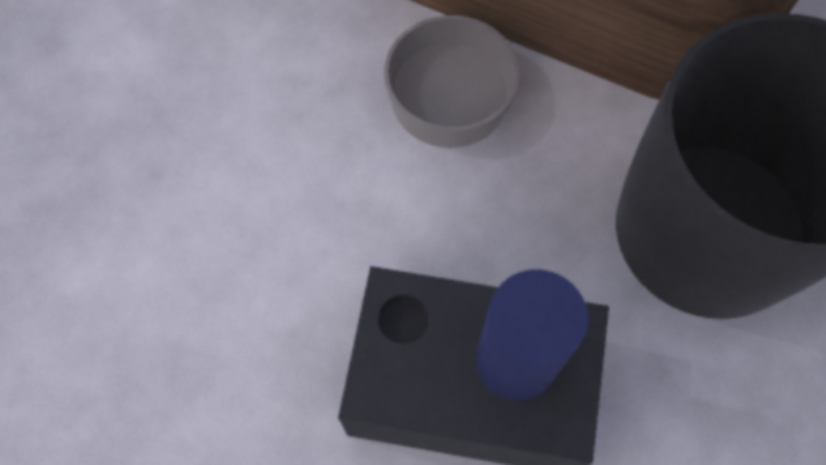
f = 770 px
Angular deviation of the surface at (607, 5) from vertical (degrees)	0°
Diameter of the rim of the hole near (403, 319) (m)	0.019 metres
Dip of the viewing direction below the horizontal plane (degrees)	66°
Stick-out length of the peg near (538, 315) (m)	0.053 metres
